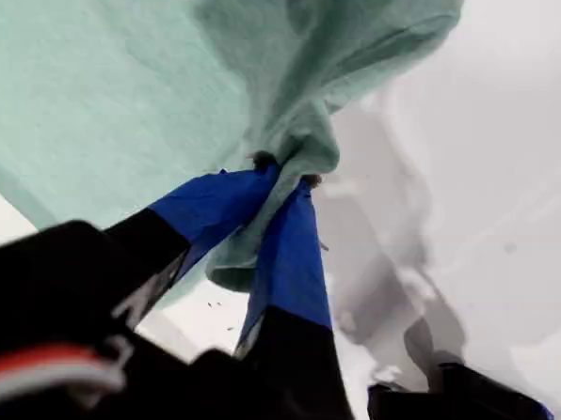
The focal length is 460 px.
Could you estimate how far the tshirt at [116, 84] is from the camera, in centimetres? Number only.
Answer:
25.0
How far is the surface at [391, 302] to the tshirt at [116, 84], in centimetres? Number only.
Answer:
19.7
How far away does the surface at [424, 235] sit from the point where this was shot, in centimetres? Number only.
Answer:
23.9
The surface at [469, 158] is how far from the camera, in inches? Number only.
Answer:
8.3
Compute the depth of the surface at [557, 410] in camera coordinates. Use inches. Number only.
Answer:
11.1
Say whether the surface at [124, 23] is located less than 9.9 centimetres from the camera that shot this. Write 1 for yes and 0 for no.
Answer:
0
